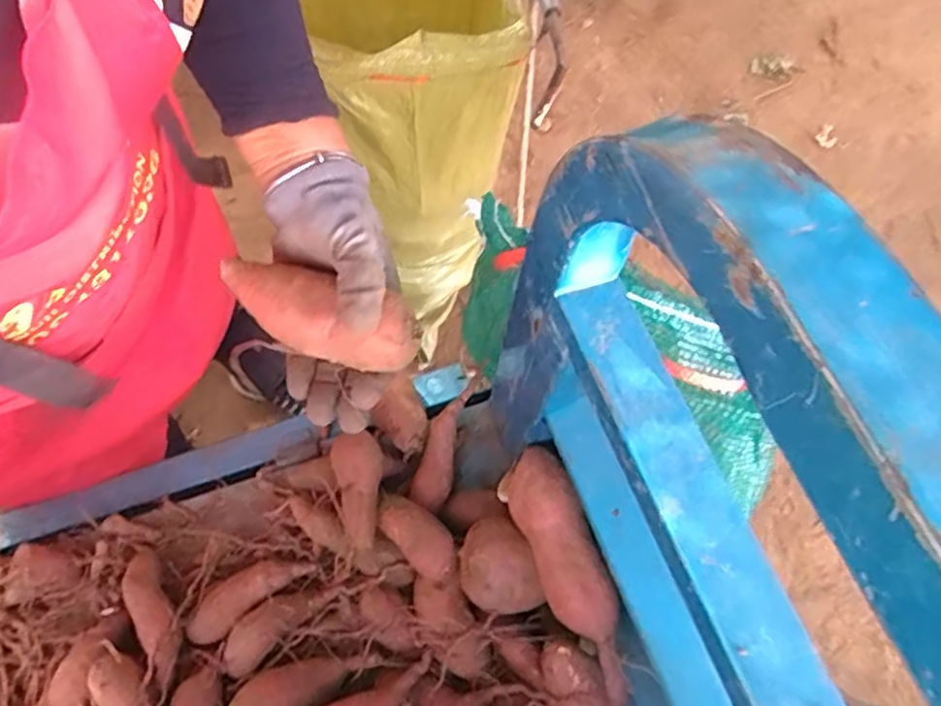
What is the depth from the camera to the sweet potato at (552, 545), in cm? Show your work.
Edges: (521, 453), (604, 641)
True span across the view ≈ 15.4 cm
Span in pixels = √((604 − 521)² + (641 − 453)²) = 206 px
Focal length ≈ 670 px
Distance = focal length × true span ÷ span in pixels = 670 × 15.4 ÷ 206 = 50.1 cm
